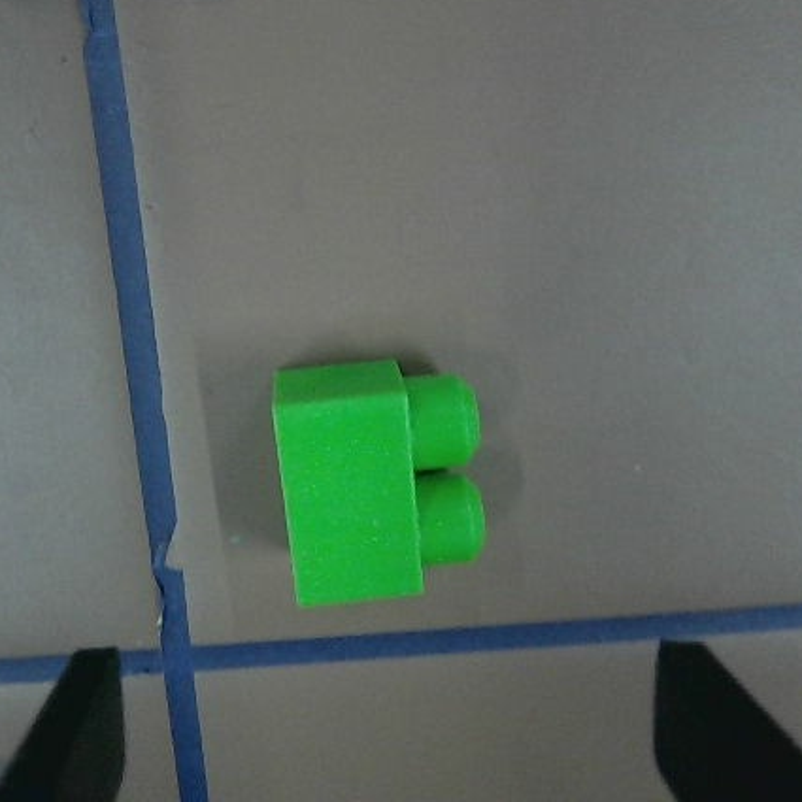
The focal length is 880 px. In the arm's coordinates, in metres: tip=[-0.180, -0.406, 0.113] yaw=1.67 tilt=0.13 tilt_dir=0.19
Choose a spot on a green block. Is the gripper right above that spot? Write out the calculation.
Green block: pixel (367, 434)
Spot straight below the gripper: (357, 480)
Gap right in the image ≈ 0.003 m
Gap up in the image ≈ 0.014 m
Image right, in the arm's axes = (cos(yaw), sin(yaw)) = (cos(1.67), sin(1.67)) = (-0.099, 0.995)
Image up, in the arm's axes = (-sin(yaw), cos(yaw)) = (-0.995, -0.099)
Move = gap right · image right + gap up · image up = 0.003 · (-0.099, 0.995) + 0.014 · (-0.995, -0.099) = (-0.014, 0.002) m
New position = tip + move = (-0.180, -0.406) + (-0.014, 0.002) = (-0.194, -0.404) m
Length of the move = √((-0.014)² + 0.002²) = 0.014 m
Lined up (within 0.02 m)? 0.014 < 0.02, so yes
